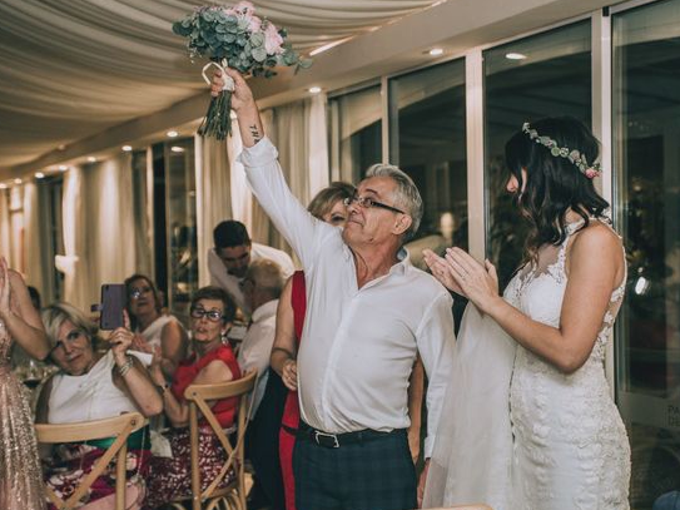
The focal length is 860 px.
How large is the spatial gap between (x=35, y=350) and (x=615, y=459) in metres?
2.10

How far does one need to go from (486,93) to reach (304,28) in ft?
3.37

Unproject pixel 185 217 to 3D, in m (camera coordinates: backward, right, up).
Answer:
(-8.38, -1.50, 0.37)

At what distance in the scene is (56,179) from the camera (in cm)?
1212

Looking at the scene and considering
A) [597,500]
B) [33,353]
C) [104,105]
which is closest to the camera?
[597,500]

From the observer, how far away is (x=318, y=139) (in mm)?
5991

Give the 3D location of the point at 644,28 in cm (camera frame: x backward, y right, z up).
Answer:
(-368, 131, 98)

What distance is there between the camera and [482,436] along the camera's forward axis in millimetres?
2493

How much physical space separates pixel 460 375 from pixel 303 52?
3.24m

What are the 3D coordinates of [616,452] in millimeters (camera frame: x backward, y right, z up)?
(-2340, 763, -545)

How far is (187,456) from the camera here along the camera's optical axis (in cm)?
399

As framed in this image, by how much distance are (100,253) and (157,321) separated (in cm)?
539

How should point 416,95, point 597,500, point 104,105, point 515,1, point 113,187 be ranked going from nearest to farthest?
point 597,500 → point 515,1 → point 416,95 → point 104,105 → point 113,187

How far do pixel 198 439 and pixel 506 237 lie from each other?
192 centimetres

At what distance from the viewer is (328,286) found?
8.63ft

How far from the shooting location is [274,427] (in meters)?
4.33

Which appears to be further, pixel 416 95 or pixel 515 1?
pixel 416 95

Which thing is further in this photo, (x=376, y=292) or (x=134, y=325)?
(x=134, y=325)

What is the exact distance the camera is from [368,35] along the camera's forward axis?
4.89 m

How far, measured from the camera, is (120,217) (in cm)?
971

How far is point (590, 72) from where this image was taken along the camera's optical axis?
154 inches

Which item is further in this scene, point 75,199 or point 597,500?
point 75,199

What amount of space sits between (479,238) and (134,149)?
5.52 meters
